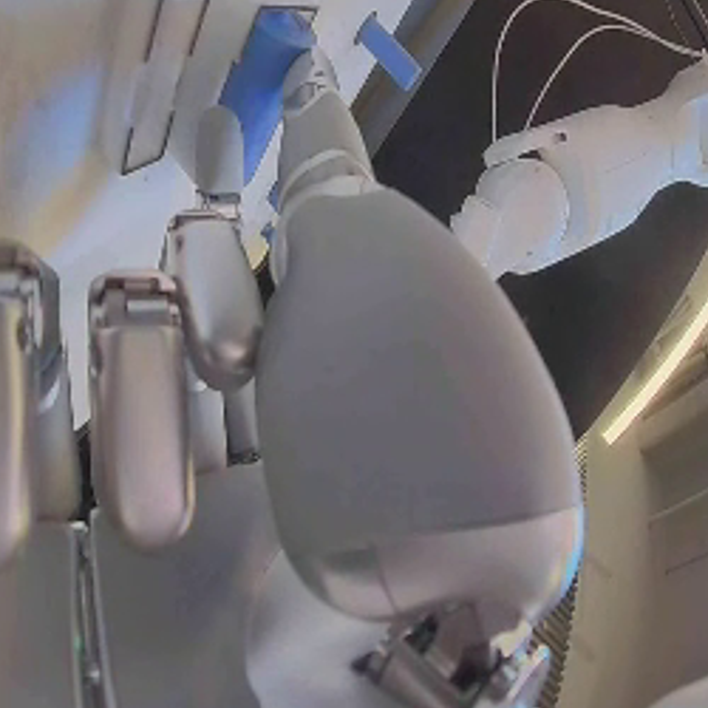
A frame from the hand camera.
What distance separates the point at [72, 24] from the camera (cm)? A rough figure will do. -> Its depth is about 6 centimetres.
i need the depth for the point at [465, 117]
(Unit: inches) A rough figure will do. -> Maybe 25 inches.
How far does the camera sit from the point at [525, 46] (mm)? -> I'd estimate 553 millimetres.
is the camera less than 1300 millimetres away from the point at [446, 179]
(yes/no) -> yes
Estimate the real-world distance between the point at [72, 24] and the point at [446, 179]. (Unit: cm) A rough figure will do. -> I get 70 centimetres.
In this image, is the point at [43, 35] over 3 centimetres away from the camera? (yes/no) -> yes
